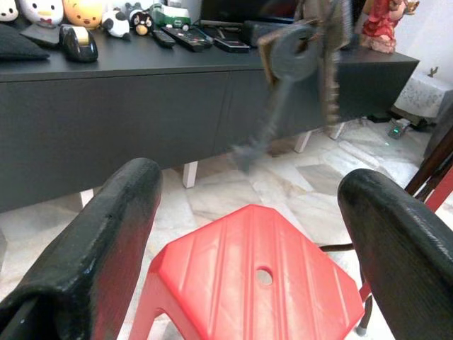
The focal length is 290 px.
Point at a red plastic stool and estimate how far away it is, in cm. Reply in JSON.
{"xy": [205, 281], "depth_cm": 43.4}
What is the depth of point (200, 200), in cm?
121.8
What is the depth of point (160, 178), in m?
0.104
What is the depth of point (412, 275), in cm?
6.4
